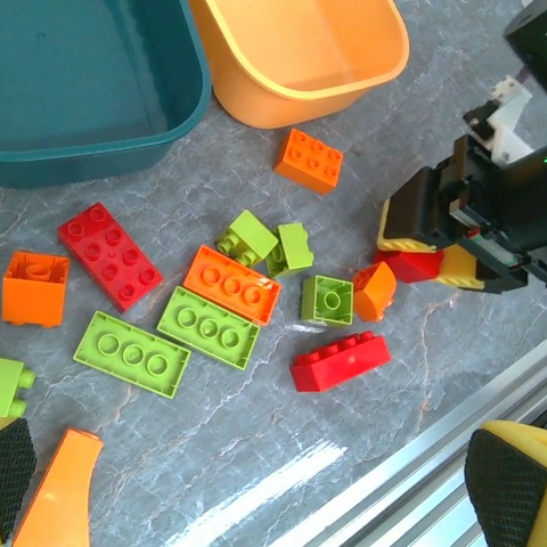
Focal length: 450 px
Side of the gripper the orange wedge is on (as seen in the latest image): left
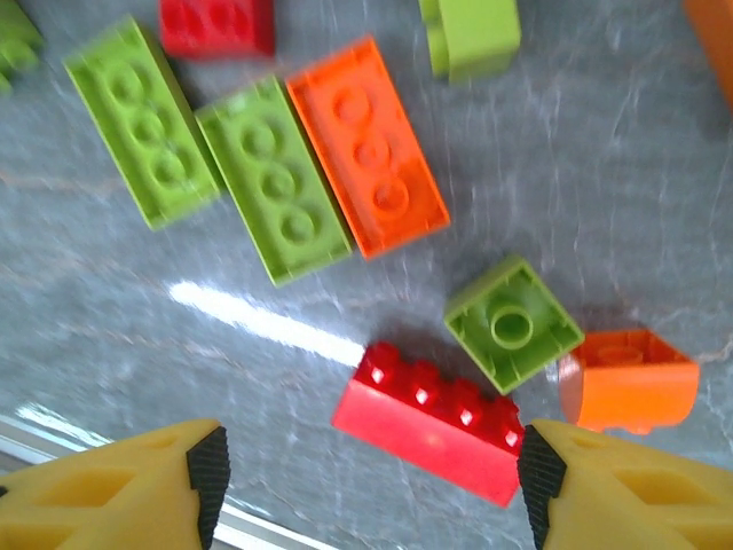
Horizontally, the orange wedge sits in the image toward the right.
